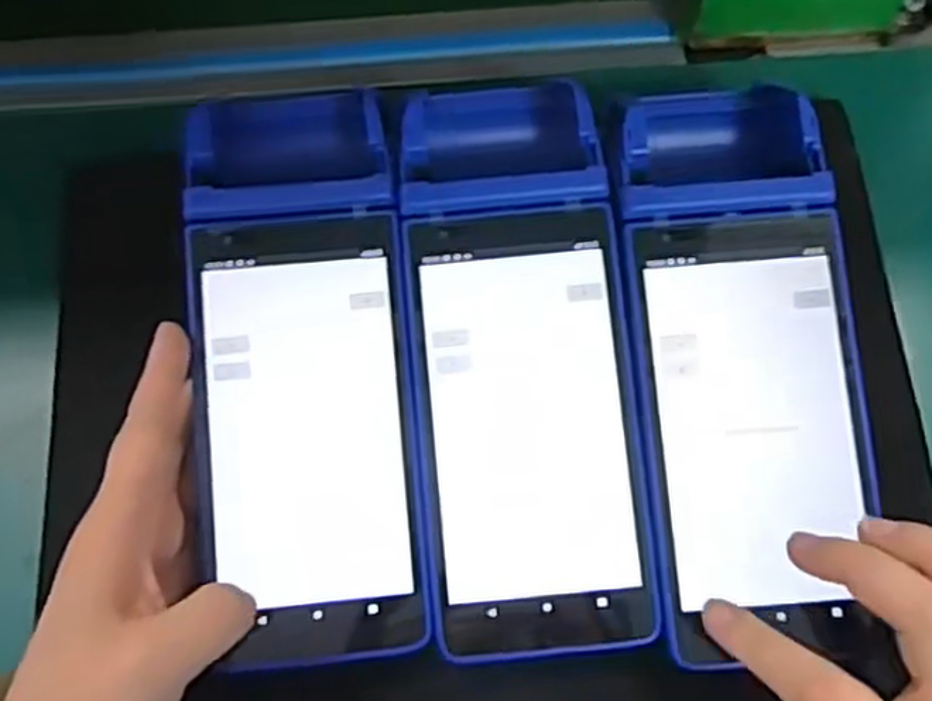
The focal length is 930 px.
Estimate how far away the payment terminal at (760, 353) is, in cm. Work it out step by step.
Opposite edges: (775, 85), (855, 674)
Actual size ≈ 22.2 cm
Apparent size = sqrt((855 - 775)^2 + (674 - 85)^2) = 594 px
Depth = focal length * actual size / apparent size = 930 * 22.2 / 594 = 34.8 cm
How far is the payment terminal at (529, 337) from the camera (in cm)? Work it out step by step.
Opposite edges: (488, 90), (554, 656)
Actual size ≈ 21.0 cm
Apparent size = sqrt((554 - 488)^2 + (656 - 90)^2) = 570 px
Depth = focal length * actual size / apparent size = 930 * 21.0 / 570 = 34.3 cm
